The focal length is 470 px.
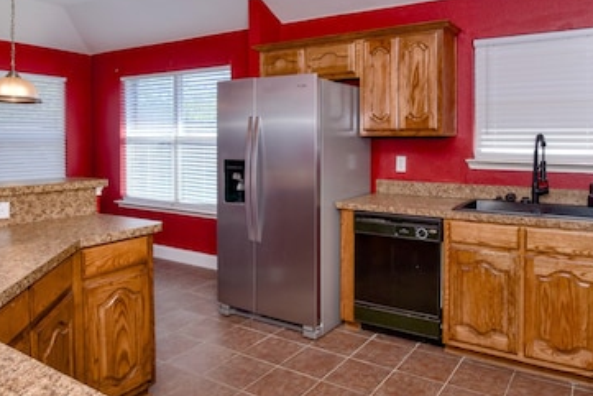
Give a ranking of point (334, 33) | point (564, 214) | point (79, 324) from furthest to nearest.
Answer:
point (334, 33), point (564, 214), point (79, 324)

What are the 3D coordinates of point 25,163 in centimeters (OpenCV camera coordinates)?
(-293, -42, 550)

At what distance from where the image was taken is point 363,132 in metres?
3.43

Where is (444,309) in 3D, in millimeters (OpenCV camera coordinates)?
(930, 683, 2924)

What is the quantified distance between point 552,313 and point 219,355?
6.52 ft

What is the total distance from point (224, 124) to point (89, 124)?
3173 mm

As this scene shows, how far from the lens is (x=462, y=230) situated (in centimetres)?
278

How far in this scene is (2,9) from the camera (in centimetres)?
478

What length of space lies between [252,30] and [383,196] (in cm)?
186

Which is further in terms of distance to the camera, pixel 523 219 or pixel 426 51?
pixel 426 51

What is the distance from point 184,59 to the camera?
16.6 feet

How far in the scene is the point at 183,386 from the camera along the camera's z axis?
2.77 meters

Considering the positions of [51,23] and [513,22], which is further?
[51,23]

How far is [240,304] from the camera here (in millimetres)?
3668

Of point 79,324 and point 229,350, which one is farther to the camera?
point 229,350

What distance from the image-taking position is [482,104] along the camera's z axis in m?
3.22

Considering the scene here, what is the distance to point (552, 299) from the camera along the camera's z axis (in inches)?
98.8

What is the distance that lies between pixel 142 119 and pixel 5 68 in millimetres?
1404

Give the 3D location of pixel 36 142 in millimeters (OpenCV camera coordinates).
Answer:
(-2852, -660, 5552)

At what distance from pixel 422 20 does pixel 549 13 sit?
91cm

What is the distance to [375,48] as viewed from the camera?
3273 millimetres

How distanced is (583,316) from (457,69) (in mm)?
1818

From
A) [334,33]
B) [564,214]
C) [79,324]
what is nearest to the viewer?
[79,324]
